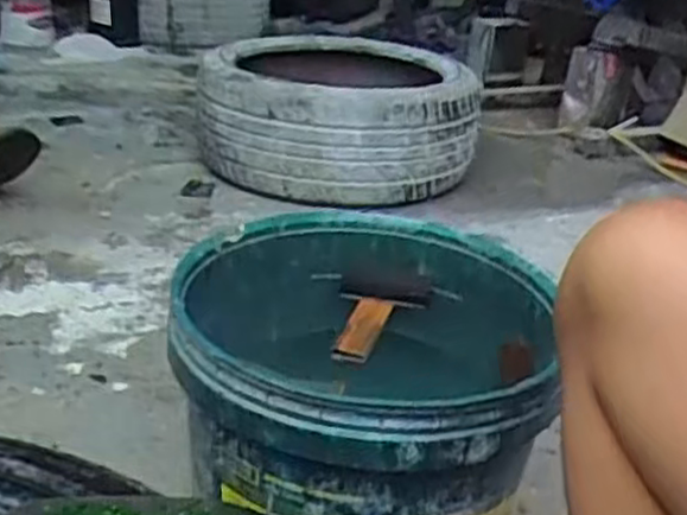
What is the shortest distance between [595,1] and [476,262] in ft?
4.952

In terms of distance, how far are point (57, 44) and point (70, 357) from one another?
1839 millimetres

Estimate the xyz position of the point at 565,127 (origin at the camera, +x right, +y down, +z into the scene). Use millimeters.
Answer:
(547, -320, 2112)

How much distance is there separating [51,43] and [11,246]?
1.446 metres

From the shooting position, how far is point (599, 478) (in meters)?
0.457

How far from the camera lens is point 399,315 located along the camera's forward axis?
2.547ft

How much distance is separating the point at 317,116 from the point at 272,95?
0.367 feet

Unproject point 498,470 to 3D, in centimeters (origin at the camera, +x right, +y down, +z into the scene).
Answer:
(10.9, 14.9, 60.0)

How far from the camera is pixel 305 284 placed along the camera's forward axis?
801 mm

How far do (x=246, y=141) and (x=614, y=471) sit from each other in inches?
52.47

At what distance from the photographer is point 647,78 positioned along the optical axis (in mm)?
2403

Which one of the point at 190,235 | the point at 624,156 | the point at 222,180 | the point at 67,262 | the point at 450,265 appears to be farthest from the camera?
the point at 624,156

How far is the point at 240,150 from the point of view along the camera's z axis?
5.636 feet

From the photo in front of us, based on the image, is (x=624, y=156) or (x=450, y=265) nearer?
(x=450, y=265)

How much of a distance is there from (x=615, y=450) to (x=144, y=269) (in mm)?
1067

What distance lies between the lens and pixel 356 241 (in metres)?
0.794

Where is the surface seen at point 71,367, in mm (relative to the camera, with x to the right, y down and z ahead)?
(-358, 144, 1135)

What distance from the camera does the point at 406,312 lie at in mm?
776

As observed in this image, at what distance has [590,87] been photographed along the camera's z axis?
7.277 ft

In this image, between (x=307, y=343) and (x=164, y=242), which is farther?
(x=164, y=242)

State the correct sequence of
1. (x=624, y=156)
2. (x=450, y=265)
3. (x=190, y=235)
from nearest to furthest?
1. (x=450, y=265)
2. (x=190, y=235)
3. (x=624, y=156)

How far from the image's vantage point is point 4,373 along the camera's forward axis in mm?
1110

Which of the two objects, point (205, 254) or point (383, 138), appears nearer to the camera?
point (205, 254)
